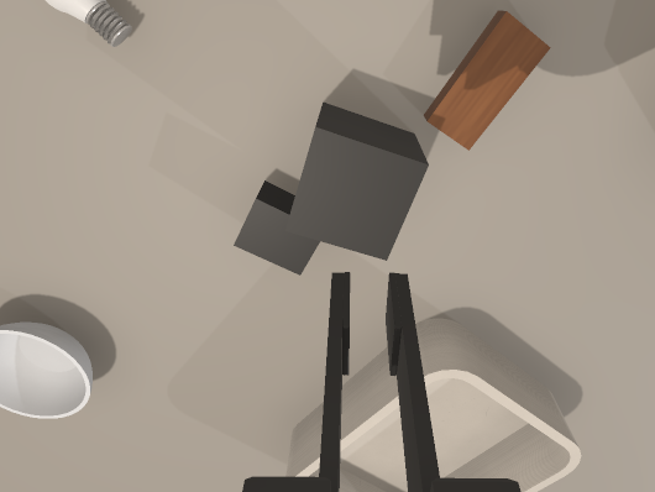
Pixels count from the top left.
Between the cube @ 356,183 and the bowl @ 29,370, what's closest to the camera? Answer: the cube
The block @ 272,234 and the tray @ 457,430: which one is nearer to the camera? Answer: the block
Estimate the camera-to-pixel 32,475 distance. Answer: ~41.2 cm
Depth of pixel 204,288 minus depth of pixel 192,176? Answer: ~3.9 cm
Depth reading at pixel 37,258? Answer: ~29.4 cm
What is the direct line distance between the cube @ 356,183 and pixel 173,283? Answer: ~16.2 cm
